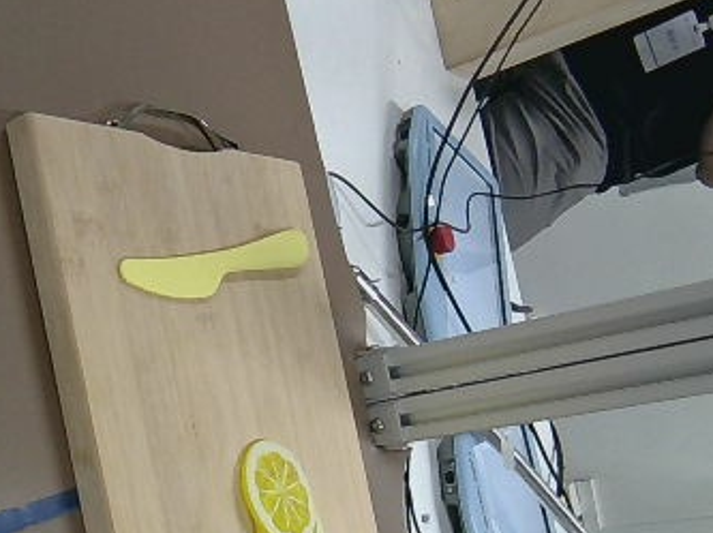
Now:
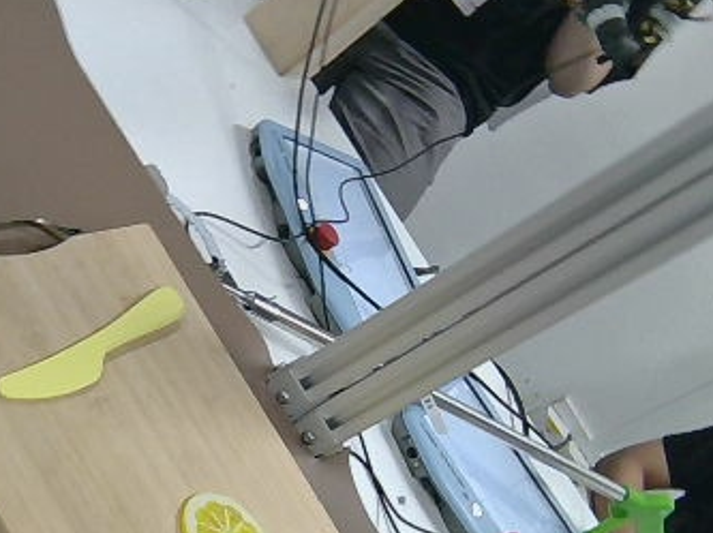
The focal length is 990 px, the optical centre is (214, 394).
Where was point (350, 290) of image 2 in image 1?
[447, 300]
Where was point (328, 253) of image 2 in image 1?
[439, 257]
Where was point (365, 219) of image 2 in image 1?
[482, 237]
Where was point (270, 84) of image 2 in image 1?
[436, 73]
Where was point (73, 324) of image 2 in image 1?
[205, 234]
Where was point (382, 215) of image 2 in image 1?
[497, 239]
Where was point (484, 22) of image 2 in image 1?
[661, 83]
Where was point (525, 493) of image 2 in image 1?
out of view
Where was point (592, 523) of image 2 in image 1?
out of view
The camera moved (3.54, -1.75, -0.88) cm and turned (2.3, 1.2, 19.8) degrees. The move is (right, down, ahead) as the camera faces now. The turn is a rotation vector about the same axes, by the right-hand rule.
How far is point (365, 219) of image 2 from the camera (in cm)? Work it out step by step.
Same point in image 1: (482, 237)
Lens distortion: small
Corrected for the turn = (482, 237) rotated by (-2.3, -1.2, -19.8) degrees = (397, 201)
Shift in x = 397 − 365 = 32 px
Pixels from centre = 397 − 214 = 183 px
Depth = (focal length × move right − pixels from centre × move ahead) / shift = (990 × 3.54 − 183 × (-0.88)) / 32 = (3504.6 − (-161.04)) / 32 = 3665.64 / 32 = 114.6 cm
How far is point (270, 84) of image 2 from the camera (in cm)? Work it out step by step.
Same point in image 1: (436, 73)
Lens distortion: small
Corrected for the turn = (436, 73) rotated by (-2.3, -1.2, -19.8) degrees = (299, 65)
Shift in x = 299 − 270 = 29 px
Pixels from centre = 299 − 214 = 85 px
Depth = (focal length × move right − pixels from centre × move ahead) / shift = (990 × 3.54 − 85 × (-0.88)) / 29 = (3504.6 − (-74.8)) / 29 = 3579.4 / 29 = 123.4 cm
